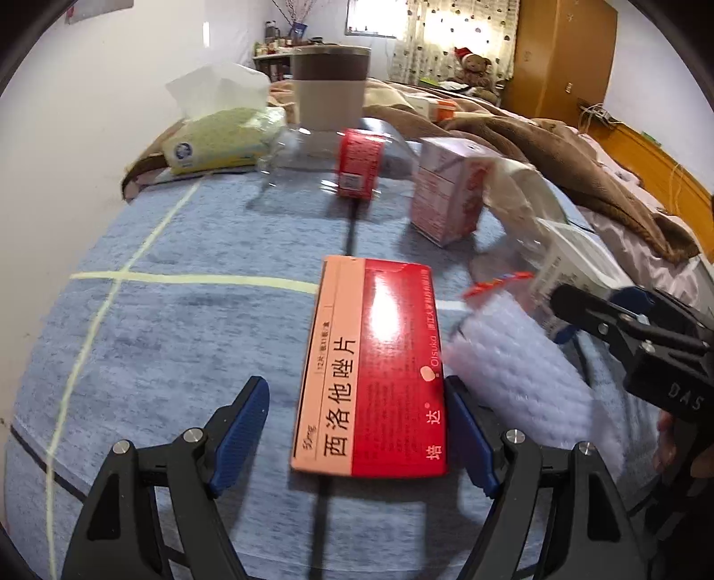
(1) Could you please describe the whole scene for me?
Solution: A red and orange medicine box with Chinese writing stands on a table covered in blue cloth with pale and dark lines, between the black jaws of a gripper. Around it are a white foam sleeve, smaller boxes and a pack of tissues, and part of a second gripper is visible on the right. Behind the table are a brown blanket, a teddy bear in a red hat and a patterned curtain.
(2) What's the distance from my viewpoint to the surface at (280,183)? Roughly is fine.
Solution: About 229mm
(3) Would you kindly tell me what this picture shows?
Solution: It shows a gripper with its jaws around a red and orange medicine box on a cluttered, blue-covered table in a home-like room.
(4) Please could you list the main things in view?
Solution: Medicine box, gripper jaws, foam sleeve, small boxes, tissues, blue tablecloth, brown blanket, teddy bear, curtain.
